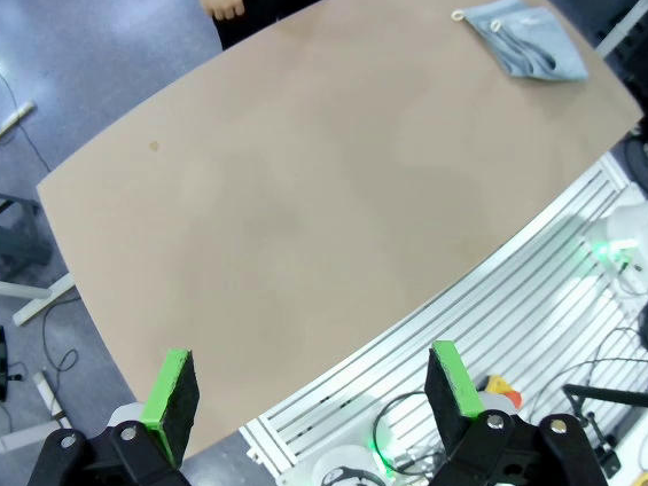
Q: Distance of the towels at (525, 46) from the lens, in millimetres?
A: about 723 mm
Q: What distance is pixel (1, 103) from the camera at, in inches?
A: about 67.9 in
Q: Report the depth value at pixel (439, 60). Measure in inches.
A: about 29.1 in
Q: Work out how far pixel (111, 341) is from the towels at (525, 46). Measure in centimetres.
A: about 97.4 cm
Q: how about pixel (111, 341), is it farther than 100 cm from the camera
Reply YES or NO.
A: NO
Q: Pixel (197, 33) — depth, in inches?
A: about 69.8 in
